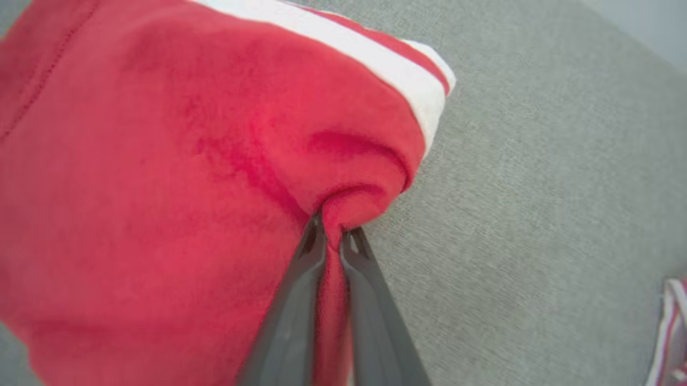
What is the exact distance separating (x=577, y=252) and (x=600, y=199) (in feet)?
0.12

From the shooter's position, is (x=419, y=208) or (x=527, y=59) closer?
(x=419, y=208)

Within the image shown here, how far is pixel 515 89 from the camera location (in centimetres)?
16.0

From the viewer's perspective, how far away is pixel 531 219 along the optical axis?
0.479 feet

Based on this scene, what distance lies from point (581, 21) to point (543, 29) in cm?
4.1

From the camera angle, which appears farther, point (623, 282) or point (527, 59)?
point (527, 59)

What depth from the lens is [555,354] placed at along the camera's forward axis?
0.14m

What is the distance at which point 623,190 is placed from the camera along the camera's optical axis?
15.4 centimetres

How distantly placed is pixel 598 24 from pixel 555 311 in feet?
0.70

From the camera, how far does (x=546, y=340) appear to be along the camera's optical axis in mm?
138

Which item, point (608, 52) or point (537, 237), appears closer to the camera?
point (537, 237)

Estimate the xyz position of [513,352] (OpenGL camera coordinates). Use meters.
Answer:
(0.091, -0.075, -0.136)

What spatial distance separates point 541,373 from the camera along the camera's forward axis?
5.35 inches

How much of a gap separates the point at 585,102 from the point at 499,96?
62 millimetres

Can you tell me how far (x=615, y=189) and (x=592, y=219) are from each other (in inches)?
1.09

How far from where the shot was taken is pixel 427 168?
146mm

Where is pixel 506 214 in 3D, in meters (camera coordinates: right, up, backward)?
(0.092, -0.001, -0.145)

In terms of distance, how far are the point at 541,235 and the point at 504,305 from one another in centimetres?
4.5

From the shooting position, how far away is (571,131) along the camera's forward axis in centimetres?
15.8

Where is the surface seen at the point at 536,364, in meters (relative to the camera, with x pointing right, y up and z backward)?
(0.105, -0.082, -0.136)

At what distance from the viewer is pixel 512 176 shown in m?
0.15
